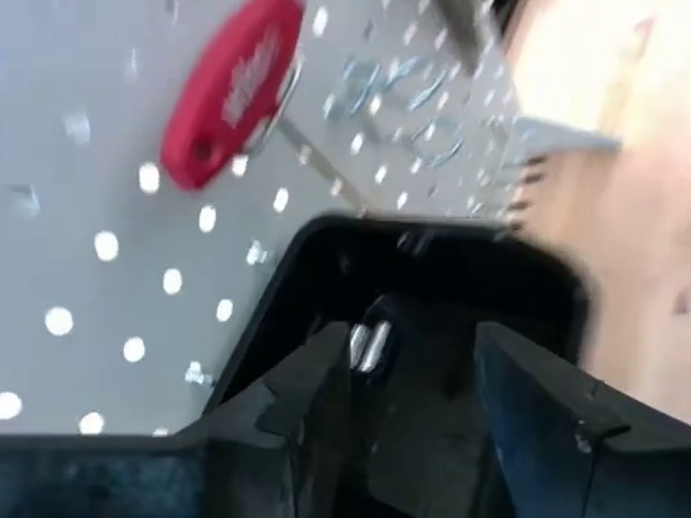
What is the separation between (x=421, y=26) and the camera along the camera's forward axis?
254 millimetres

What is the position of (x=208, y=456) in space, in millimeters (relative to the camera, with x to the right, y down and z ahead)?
(-10, 15, 36)

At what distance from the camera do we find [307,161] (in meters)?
0.20

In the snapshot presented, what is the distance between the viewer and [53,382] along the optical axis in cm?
13.7

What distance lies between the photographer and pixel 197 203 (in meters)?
0.17

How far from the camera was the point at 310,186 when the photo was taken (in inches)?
8.02

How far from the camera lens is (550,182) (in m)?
0.39

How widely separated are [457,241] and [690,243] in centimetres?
26.0

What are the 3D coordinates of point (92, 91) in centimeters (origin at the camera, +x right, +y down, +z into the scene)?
(-7.1, -4.7, 13.6)

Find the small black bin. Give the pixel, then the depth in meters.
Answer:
[416, 274], 0.186 meters

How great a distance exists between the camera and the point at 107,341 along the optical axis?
0.15 meters

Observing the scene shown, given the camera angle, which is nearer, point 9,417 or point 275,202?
point 9,417

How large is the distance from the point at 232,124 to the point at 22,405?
9.7cm

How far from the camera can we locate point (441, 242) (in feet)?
0.53

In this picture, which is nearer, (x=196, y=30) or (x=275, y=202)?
(x=196, y=30)

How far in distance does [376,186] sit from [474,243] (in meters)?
0.10

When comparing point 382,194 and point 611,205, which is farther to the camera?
point 611,205

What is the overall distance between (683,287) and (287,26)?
0.31 meters
